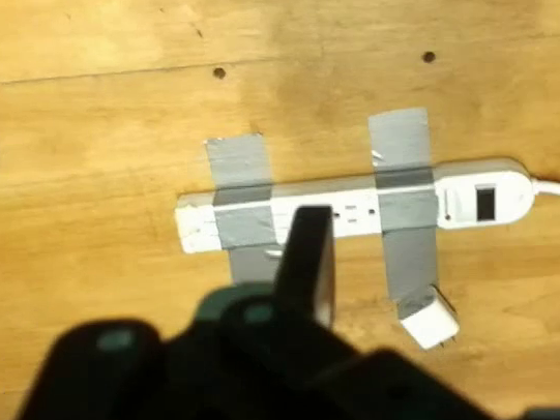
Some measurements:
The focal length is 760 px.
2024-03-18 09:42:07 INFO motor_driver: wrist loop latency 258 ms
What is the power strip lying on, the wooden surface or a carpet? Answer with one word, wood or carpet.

Wood

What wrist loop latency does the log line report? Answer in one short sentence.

The log line reports a wrist loop latency of 258 ms.

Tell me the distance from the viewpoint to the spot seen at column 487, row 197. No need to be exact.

596 mm

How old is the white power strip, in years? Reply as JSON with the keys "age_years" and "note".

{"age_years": null, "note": "The photo can't show how old the power strip is."}

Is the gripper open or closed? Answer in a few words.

It looks closed.

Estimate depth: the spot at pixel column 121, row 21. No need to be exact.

580 mm

